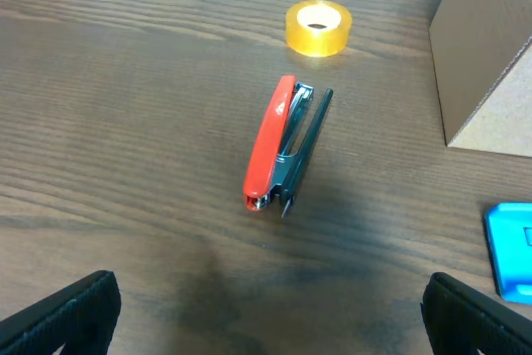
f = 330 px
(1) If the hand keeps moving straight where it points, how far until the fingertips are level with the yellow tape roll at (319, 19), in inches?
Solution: About 9.5 inches, forward only.
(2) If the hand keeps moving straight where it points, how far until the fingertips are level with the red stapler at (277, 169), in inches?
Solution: About 4.2 inches, forward only.
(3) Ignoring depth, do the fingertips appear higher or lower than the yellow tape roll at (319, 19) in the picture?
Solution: The fingertips are lower in the picture.
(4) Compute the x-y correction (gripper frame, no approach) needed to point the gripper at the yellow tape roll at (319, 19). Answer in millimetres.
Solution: Shift 43 millimetres right and 67 millimetres up.
